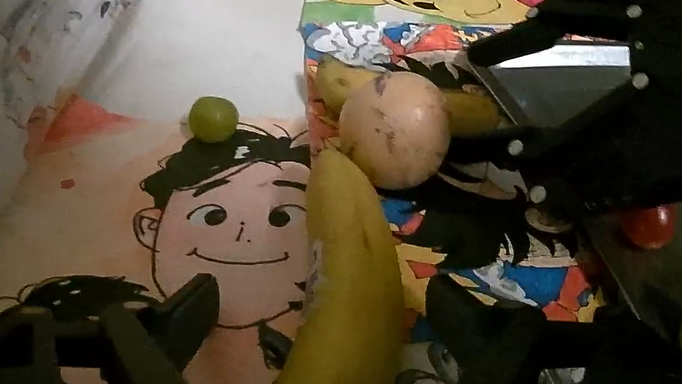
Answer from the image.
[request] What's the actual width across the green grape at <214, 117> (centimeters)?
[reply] Probably around 2.6 cm.
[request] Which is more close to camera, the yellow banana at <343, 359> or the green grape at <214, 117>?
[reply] the yellow banana
